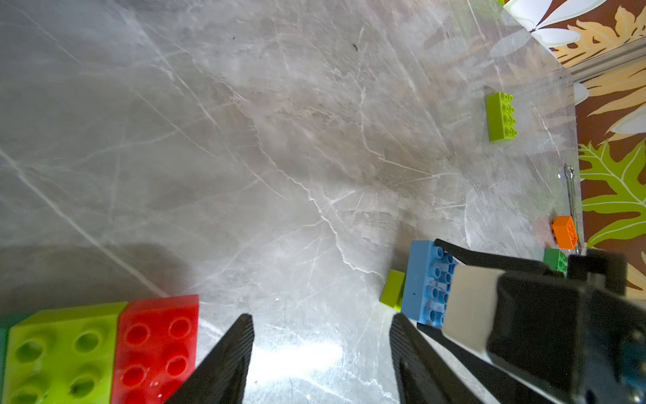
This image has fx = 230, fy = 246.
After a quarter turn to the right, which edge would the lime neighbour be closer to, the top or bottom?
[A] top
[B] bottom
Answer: [A]
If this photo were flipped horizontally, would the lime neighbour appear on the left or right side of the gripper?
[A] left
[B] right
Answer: [B]
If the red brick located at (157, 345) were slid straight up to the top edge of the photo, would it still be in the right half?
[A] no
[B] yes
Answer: [A]
